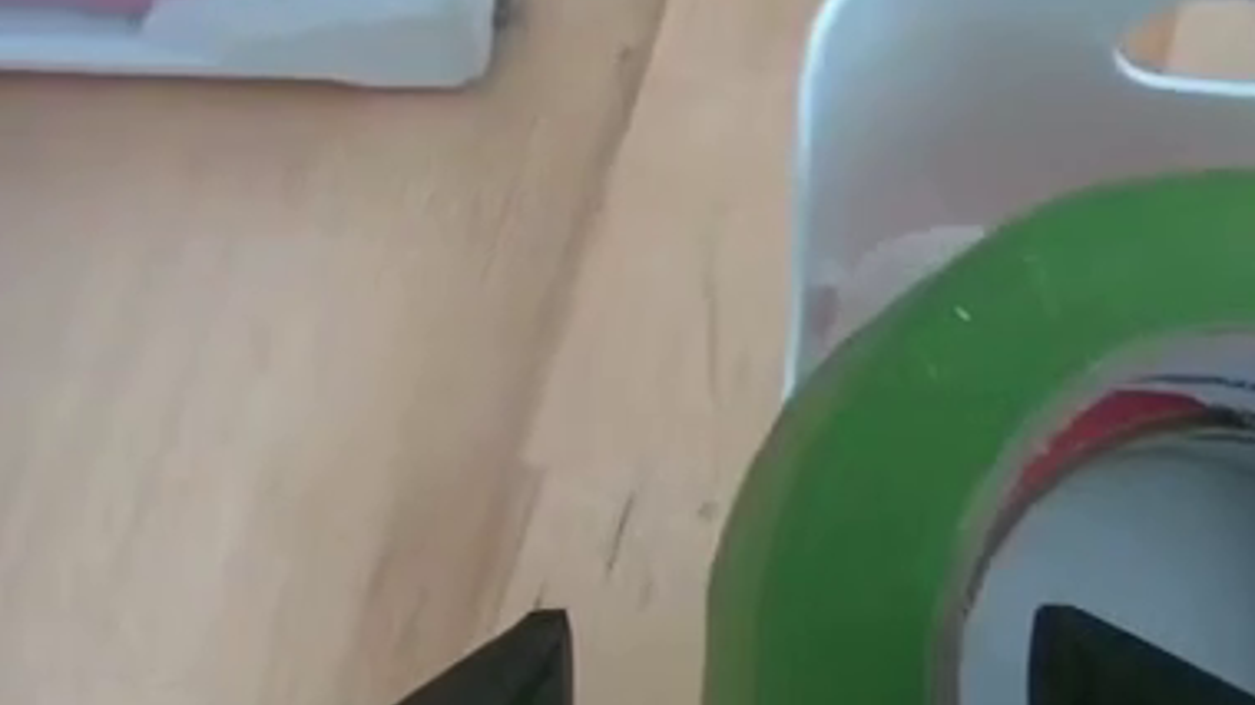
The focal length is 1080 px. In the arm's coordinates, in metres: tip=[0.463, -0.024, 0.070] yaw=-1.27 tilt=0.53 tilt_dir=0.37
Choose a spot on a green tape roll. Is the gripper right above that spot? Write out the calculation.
Green tape roll: at (819, 630)
Going straight down, the gripper lands at: (814, 652)
Gap right in the image ≈ 0.001 m
Gap up in the image ≈ 0.002 m
Image right, in the arm's axes = (cos(yaw), sin(yaw)) = (cos(-1.27), sin(-1.27)) = (0.296, -0.955)
Image up, in the arm's axes = (-sin(yaw), cos(yaw)) = (0.955, 0.296)
Move = gap right * image right + gap up * image up = 0.001 * (0.296, -0.955) + 0.002 * (0.955, 0.296) = (0.002, 0.000) m
Goal = tip + move = (0.463, -0.024) + (0.002, 0.000) = (0.465, -0.024) m
Length of the move = sqrt(0.002^2 + 0.000^2) = 0.002 m
Lined up (within 0.02 m)? 0.002 < 0.02, so yes
